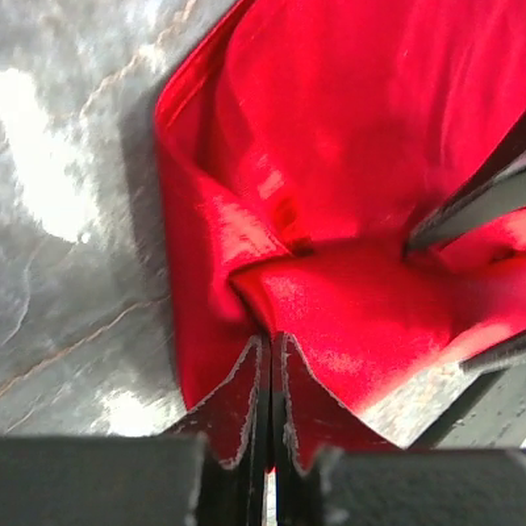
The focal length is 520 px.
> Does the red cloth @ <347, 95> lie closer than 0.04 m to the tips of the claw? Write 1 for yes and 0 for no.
0
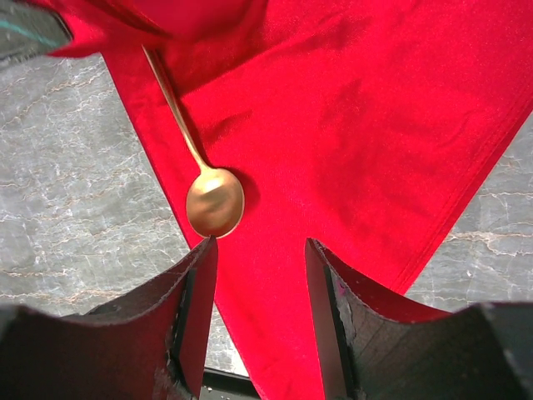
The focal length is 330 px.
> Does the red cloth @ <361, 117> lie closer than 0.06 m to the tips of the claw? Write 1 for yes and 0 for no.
0
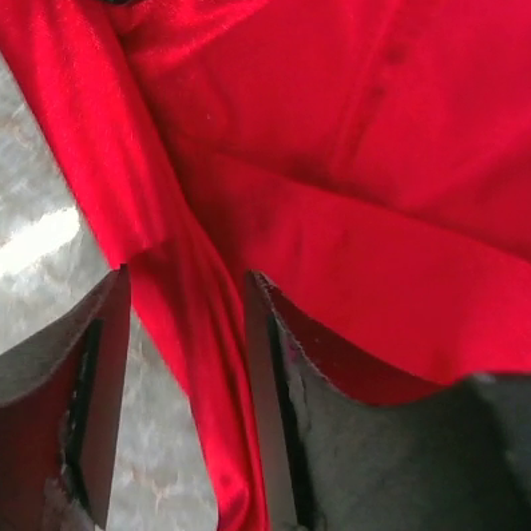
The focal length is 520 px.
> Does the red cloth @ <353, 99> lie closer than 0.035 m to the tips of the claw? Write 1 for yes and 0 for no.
0
